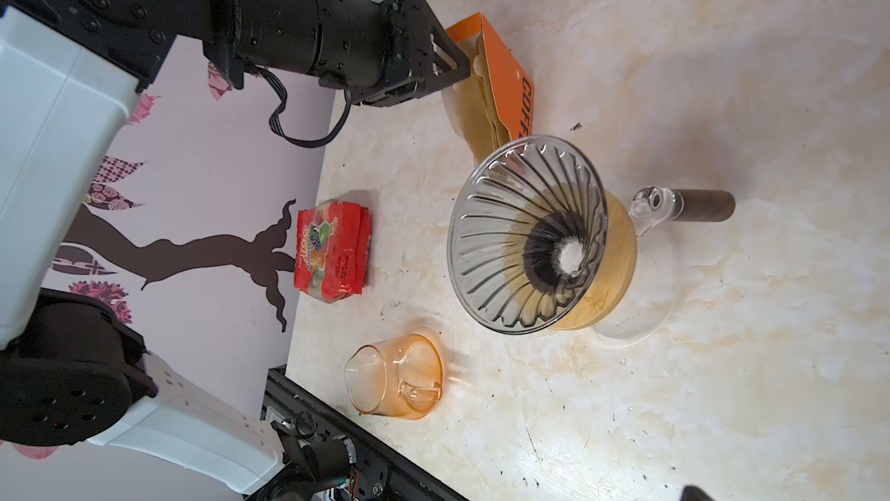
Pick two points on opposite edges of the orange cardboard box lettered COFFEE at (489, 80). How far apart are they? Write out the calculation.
Actual span ≈ 8.7 cm
Edges: (446, 103), (519, 65)
Span in the image = √((519 - 446)² + (103 - 65)²) = 82 px
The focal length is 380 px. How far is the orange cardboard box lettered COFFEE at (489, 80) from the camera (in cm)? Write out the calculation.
Distance from the camera = focal length · actual span / span in the image = 380 · 8.7 / 82 = 40.3 cm
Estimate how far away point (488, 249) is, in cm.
26.2
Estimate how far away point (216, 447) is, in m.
0.362
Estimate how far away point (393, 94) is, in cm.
31.3
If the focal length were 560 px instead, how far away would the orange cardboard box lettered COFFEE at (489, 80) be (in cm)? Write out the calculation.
Distance from the camera = focal length · actual span / span in the image = 560 · 8.7 / 82 = 59.4 cm
